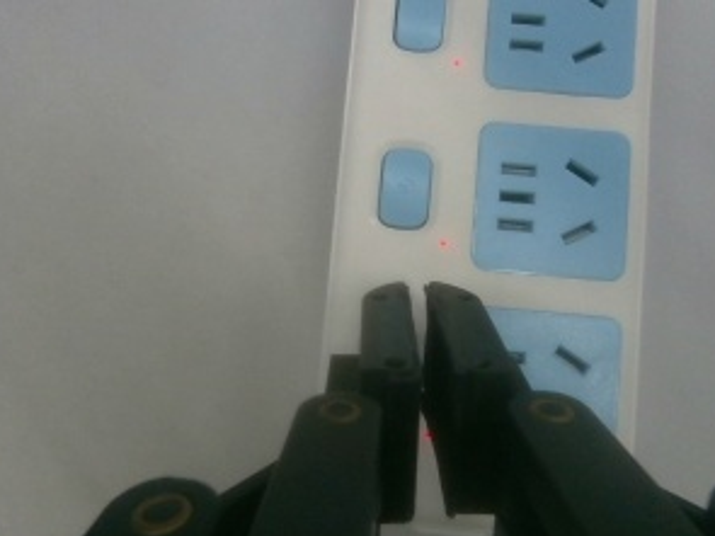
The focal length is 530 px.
Q: Tell me how wide the small blue switch is. No need to be exact.
A: 1 centimeter
Q: How much distance separates the camera from the strip? No need to be exact.
A: 12 centimeters
Q: Looking at this picture, how long is the small blue switch? No need to be exact.
A: 2 centimeters
Q: Depth to the small blue switch, please. No need to be exact.
A: 12 centimeters
